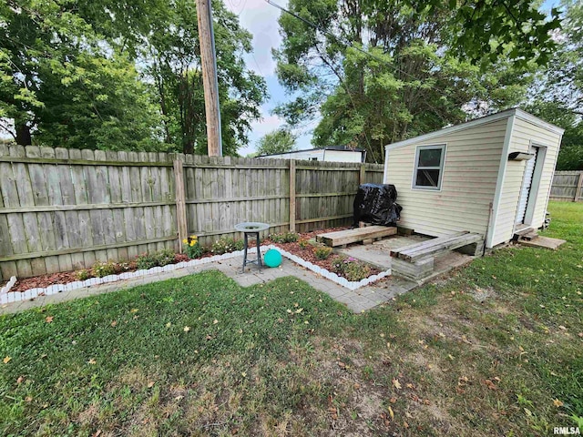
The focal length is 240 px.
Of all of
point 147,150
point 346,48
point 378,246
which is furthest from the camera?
point 346,48

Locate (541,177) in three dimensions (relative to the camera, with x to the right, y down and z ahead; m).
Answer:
(6.04, -0.98, 5.77)

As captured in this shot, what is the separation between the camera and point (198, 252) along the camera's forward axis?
14.7 ft

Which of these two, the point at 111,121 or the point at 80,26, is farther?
the point at 111,121

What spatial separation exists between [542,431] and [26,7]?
10766 mm

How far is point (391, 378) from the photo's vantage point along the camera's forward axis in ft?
6.42

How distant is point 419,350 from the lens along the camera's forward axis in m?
2.26

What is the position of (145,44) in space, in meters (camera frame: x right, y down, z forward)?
(-6.50, -7.76, 10.62)

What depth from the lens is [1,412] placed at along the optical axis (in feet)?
5.13

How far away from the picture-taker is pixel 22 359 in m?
2.03

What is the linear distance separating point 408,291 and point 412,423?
2.00m

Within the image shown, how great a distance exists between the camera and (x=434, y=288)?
350 cm

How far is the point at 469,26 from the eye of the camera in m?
2.46

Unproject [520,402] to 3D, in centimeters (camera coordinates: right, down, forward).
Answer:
(167, 134, 174)

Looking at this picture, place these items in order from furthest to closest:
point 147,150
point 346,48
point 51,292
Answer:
point 346,48 > point 147,150 > point 51,292

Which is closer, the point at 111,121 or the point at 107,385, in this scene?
the point at 107,385

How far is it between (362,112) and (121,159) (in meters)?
12.6

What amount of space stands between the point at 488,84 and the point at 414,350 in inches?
586

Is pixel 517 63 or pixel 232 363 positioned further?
pixel 517 63

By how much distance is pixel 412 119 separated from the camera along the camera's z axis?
13797 mm

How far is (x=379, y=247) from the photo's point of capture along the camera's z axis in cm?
539

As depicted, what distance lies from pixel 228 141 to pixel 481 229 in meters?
12.8

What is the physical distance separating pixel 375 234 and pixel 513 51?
12.8 feet
